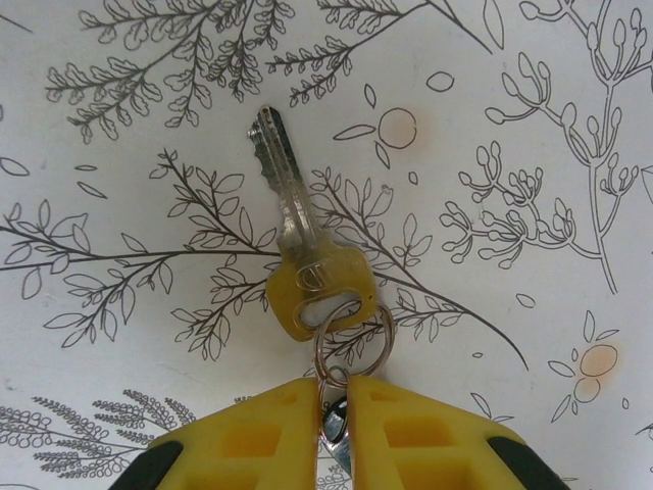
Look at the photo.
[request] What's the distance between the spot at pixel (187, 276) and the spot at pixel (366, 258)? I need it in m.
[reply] 0.041
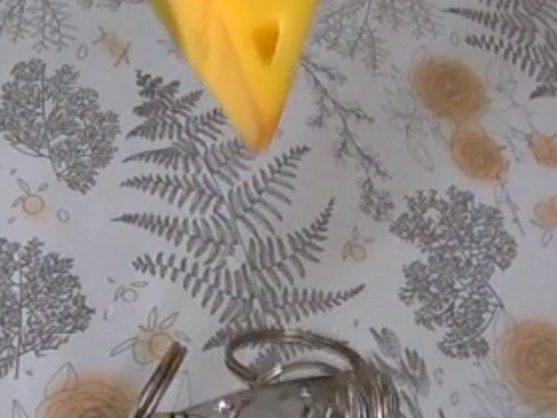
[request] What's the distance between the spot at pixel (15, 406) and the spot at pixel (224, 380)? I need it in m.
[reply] 0.081
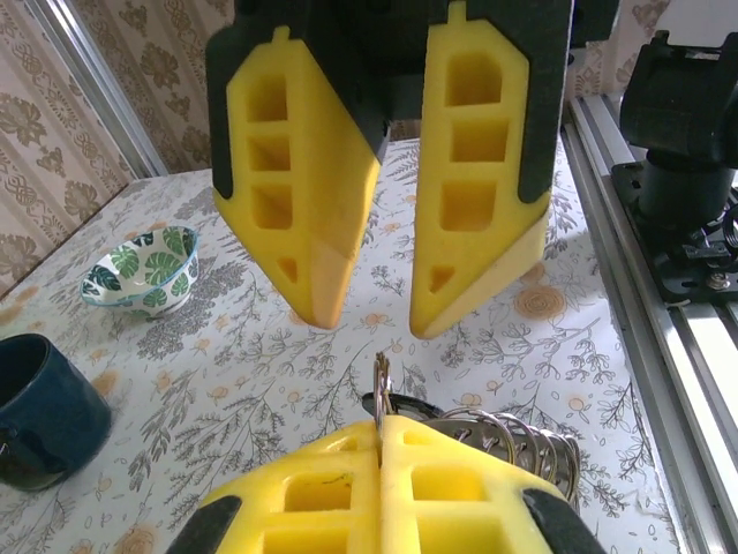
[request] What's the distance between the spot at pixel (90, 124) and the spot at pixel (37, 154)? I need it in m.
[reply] 0.115
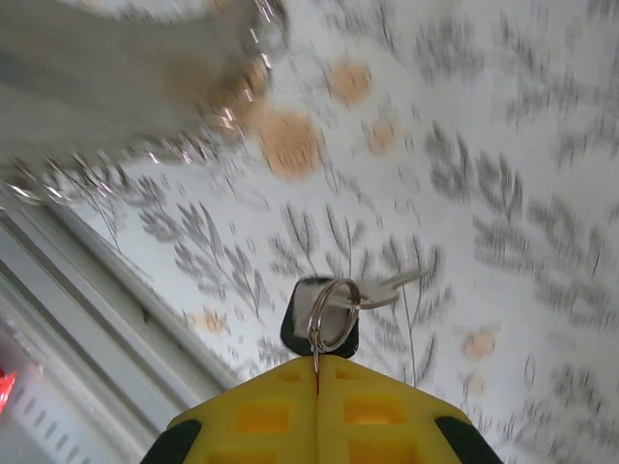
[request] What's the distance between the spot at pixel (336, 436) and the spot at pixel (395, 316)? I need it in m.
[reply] 0.118
